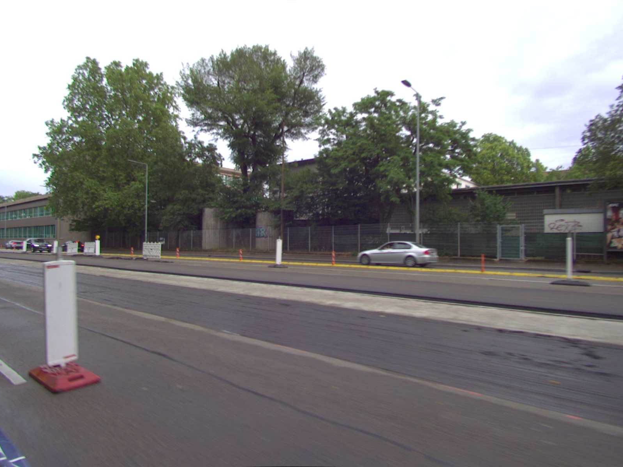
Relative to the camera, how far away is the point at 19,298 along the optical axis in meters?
10.4

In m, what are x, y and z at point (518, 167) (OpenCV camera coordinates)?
(31.26, -9.64, 60.21)

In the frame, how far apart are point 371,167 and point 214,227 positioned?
20.3 m

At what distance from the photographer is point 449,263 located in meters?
20.2

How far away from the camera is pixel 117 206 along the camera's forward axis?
46.9 metres

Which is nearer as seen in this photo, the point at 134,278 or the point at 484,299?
the point at 484,299

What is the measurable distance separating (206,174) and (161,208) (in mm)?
8523

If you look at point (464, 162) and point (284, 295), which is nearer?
point (284, 295)

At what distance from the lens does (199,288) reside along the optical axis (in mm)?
12135

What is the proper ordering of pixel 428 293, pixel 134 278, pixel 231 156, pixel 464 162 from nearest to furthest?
pixel 428 293, pixel 134 278, pixel 464 162, pixel 231 156

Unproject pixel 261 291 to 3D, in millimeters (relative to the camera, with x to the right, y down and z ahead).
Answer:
(-1453, 1613, 11133)

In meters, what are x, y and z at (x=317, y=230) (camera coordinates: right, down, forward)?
(0.48, -0.29, 34.14)

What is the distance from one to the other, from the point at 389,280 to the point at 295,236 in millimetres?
25193

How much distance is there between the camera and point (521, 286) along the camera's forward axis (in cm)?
1039

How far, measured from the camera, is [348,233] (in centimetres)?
3496

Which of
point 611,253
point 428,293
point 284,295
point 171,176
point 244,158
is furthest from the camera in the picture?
point 171,176

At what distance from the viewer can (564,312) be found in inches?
289

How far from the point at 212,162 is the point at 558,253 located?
3991 centimetres

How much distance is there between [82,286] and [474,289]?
1259 centimetres

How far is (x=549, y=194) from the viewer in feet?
106

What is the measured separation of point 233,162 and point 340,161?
1921cm

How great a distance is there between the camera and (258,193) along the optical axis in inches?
1551

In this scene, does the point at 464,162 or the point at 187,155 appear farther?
the point at 187,155
